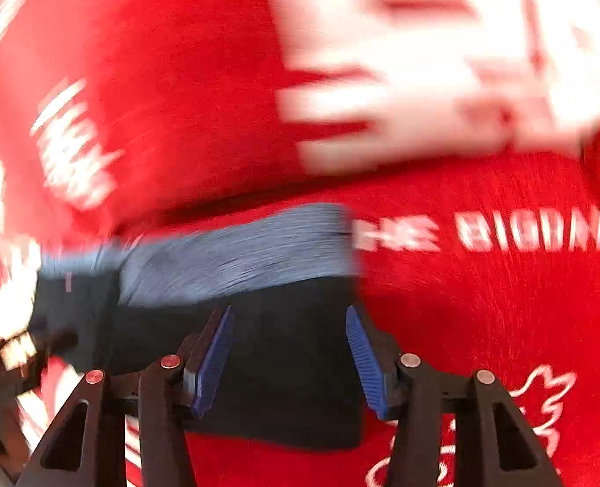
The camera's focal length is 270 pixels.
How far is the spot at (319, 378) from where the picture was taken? 177 mm
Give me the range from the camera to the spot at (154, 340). 229 mm
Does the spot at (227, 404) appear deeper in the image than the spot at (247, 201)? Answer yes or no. No
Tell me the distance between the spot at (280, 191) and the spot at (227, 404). 202 mm
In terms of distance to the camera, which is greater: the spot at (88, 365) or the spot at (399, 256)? The spot at (88, 365)
